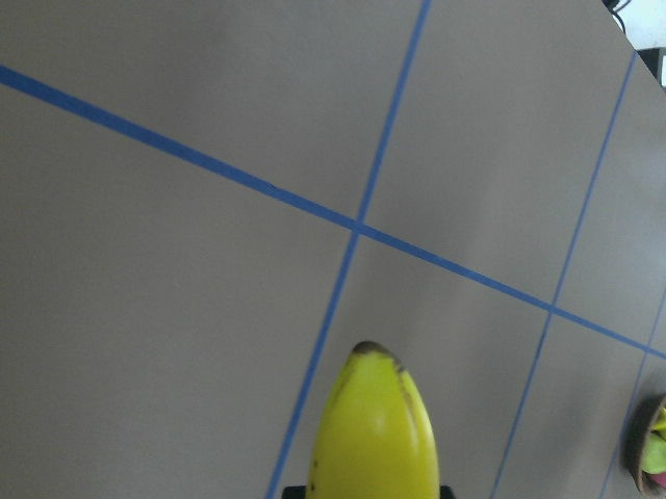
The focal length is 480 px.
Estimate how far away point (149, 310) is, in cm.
34.8
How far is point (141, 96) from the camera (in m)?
0.31
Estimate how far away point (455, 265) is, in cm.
53.6
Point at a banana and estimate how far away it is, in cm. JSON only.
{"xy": [376, 451], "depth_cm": 12.6}
